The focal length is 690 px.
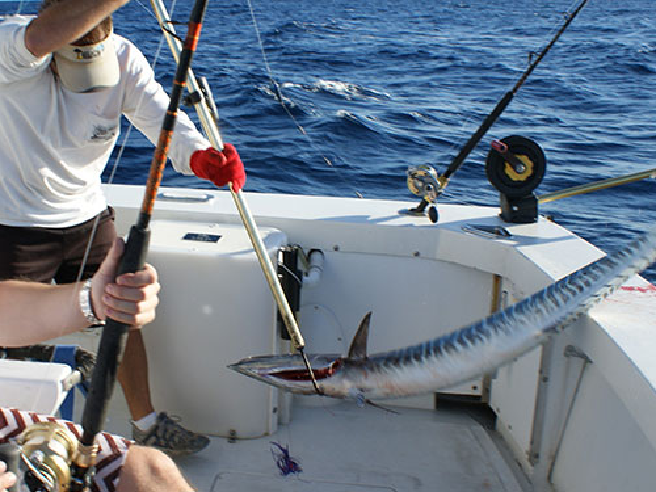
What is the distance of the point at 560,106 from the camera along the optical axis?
28.0ft

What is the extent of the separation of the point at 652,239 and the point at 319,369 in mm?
947

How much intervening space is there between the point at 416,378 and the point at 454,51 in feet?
33.9

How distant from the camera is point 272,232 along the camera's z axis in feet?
8.34

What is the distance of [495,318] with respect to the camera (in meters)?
1.94

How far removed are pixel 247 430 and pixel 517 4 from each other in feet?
81.5

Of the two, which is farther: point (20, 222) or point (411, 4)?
point (411, 4)

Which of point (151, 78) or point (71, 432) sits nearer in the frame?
point (71, 432)

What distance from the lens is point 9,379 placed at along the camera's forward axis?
1669 mm

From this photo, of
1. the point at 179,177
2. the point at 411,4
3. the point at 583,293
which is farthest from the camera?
the point at 411,4

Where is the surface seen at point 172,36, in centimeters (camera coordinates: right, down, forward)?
(-40, -55, 178)

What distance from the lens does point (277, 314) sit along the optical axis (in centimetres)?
249

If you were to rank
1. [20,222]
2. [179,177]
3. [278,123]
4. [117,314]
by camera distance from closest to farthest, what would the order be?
[117,314] < [20,222] < [179,177] < [278,123]

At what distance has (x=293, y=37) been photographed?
43.3ft

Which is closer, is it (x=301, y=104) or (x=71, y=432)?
(x=71, y=432)

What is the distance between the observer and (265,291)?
2403mm

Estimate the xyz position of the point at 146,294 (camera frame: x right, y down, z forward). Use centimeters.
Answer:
(-34, 9, 129)

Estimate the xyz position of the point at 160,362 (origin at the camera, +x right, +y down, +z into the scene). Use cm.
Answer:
(-62, 43, 253)

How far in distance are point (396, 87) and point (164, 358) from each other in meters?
6.71

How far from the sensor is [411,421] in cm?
278

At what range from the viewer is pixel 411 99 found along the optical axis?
8.06 m

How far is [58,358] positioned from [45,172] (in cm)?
61

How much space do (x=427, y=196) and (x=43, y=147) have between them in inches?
55.7
